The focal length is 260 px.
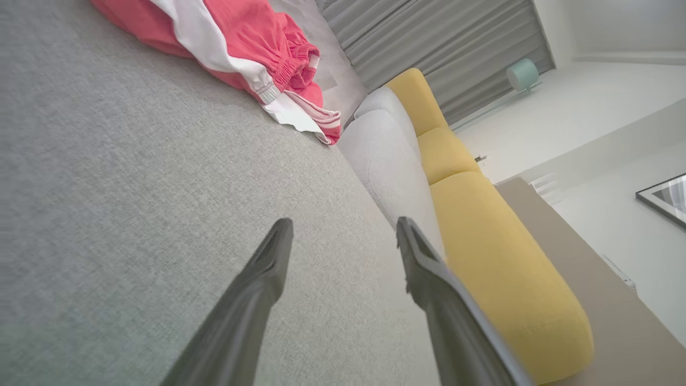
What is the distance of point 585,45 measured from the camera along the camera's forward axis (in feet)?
9.01

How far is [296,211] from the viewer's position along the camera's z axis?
241mm

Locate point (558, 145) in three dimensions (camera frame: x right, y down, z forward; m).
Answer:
(1.536, -0.422, 1.819)

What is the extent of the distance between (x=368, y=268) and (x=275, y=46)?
26.5cm

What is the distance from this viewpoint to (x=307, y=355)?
0.613ft

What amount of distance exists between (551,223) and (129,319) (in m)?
1.72

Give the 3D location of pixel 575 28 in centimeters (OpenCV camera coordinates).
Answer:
(260.0, -198.1, 277.0)

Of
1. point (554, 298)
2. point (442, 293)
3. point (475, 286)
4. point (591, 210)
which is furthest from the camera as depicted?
point (591, 210)

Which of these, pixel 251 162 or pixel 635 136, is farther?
pixel 635 136

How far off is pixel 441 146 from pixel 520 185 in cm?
67.5

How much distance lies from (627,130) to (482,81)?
2.07 metres

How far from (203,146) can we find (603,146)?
2331mm

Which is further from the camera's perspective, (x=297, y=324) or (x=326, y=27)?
(x=326, y=27)

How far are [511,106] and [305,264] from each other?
3.50 meters

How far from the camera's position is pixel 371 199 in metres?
0.46

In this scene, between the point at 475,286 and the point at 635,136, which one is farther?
the point at 635,136

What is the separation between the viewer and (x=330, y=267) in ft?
0.82

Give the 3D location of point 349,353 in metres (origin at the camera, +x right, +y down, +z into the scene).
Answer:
(0.005, 0.127, 0.222)

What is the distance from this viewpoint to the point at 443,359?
64 mm

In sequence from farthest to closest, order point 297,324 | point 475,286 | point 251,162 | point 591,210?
1. point 591,210
2. point 475,286
3. point 251,162
4. point 297,324

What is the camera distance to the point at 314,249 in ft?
0.79

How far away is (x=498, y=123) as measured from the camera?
8.989 ft

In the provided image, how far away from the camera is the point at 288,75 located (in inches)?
10.38
